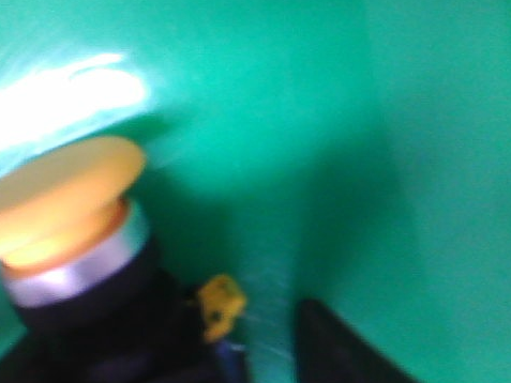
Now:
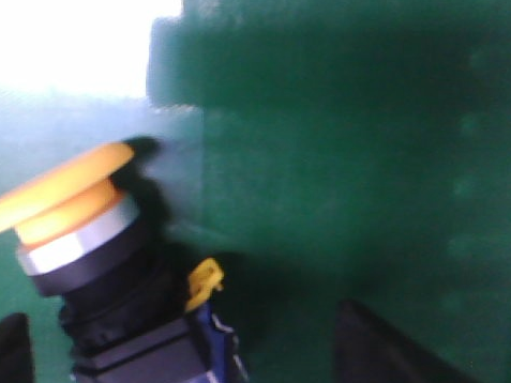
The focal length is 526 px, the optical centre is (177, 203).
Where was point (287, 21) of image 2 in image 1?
out of view
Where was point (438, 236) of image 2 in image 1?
out of view
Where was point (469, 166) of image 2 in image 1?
out of view
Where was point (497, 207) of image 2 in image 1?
out of view
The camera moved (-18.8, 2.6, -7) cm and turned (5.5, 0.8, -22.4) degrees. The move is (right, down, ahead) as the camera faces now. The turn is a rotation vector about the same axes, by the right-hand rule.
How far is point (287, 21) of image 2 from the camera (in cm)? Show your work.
Match in image 1: out of view, so can't triangulate
Estimated depth ≈ 12.4 cm
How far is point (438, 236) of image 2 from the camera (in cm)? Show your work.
Match in image 1: out of view, so can't triangulate
Estimated depth ≈ 13.1 cm
